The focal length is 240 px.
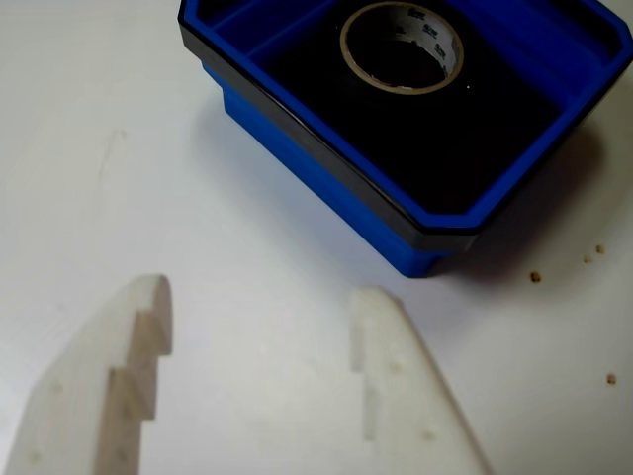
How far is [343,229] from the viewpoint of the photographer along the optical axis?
23.5cm

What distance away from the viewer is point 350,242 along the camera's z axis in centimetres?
23.1

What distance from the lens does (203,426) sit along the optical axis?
0.629ft

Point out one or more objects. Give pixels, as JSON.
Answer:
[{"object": "roll", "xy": [402, 45]}, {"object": "box", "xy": [296, 147]}]

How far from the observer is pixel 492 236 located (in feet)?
0.764

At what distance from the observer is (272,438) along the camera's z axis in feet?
0.624

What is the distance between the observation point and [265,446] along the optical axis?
0.189 metres
